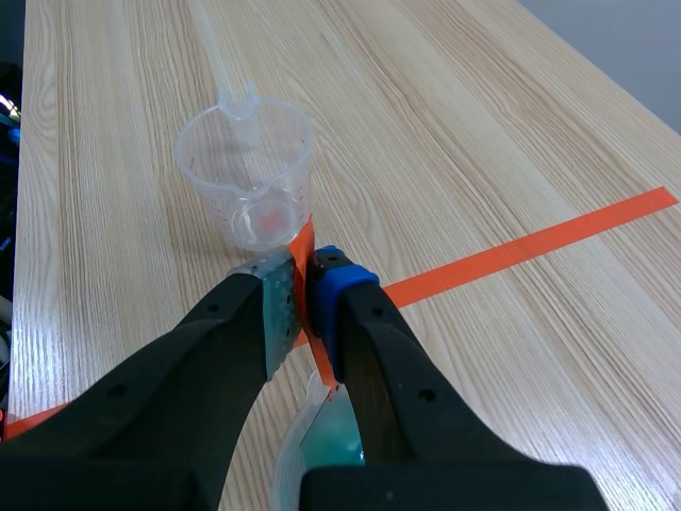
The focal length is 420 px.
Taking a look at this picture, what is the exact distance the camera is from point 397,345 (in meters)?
0.078

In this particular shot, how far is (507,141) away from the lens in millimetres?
395

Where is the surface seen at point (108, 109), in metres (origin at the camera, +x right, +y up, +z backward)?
(-0.253, 0.152, -0.435)

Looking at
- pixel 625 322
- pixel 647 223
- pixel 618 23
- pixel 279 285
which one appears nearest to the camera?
pixel 279 285

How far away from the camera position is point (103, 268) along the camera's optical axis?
13.08 inches

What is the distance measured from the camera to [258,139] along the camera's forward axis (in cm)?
38.0

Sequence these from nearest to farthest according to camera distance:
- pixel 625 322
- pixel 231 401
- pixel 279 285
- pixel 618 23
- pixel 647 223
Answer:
pixel 231 401 → pixel 279 285 → pixel 625 322 → pixel 647 223 → pixel 618 23

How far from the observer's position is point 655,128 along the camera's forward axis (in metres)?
0.397

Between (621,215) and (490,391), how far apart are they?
19.6 centimetres

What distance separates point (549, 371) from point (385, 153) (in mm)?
229

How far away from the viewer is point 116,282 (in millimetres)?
326

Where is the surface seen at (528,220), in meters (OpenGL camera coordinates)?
(0.151, 0.027, -0.345)

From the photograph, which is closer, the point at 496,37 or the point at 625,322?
the point at 625,322

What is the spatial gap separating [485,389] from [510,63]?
363mm

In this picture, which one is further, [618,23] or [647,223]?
[618,23]

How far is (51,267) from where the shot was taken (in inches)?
13.11

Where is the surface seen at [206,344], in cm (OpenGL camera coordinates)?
(-2.7, -1.7, -7.9)

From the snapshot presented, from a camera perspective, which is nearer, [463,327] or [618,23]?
[463,327]

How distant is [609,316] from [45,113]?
56.1 centimetres

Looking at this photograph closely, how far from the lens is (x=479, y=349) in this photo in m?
0.289

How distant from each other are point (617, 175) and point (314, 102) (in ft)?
0.972

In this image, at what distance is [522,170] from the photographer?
0.374 metres

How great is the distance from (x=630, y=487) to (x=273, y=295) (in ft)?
0.858
